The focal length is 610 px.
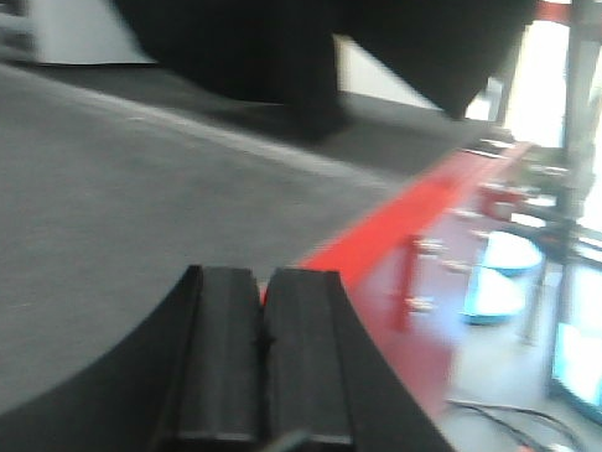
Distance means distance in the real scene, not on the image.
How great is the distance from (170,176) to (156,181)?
1.8 centimetres

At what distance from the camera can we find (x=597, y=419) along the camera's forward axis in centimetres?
150.8

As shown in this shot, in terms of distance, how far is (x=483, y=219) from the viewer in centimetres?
86.3

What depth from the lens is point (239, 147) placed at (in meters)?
0.675

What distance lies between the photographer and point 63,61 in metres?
0.922

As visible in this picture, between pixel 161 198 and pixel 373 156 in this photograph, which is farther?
pixel 373 156

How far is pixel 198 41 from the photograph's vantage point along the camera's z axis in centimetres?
61.8

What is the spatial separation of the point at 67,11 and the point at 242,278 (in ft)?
3.022

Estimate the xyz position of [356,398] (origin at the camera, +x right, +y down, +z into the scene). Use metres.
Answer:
(0.008, 0.024, 0.088)

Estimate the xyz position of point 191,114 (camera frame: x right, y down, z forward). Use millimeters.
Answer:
(-141, -144, 772)

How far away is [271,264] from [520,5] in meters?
0.459

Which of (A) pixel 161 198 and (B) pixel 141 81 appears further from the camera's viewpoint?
(B) pixel 141 81

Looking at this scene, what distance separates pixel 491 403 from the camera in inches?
59.64

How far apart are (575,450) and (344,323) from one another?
1533 mm

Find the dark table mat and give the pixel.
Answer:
[55, 182]

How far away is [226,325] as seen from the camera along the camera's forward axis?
10.3cm

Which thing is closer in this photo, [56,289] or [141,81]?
[56,289]

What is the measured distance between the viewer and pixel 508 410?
60.55 inches
